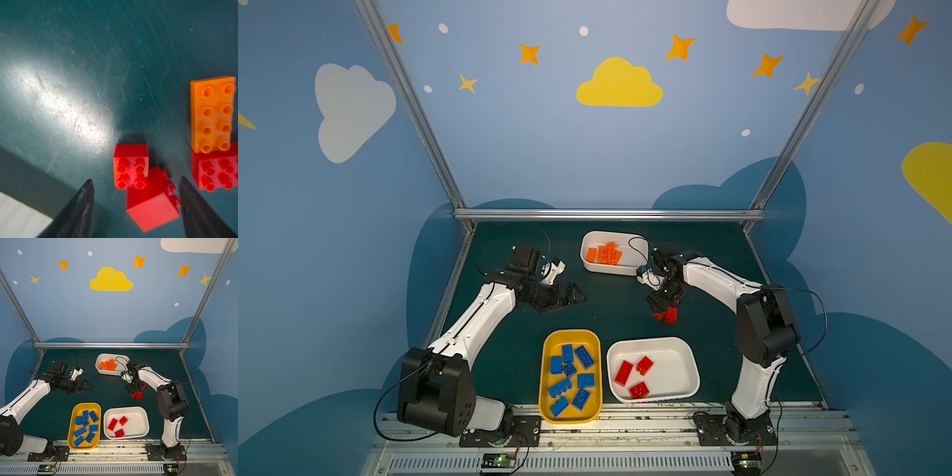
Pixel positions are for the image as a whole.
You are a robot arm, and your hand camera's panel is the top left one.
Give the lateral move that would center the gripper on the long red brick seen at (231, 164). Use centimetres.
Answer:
right by 8.6 centimetres
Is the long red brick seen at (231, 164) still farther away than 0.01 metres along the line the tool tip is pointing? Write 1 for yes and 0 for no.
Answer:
1
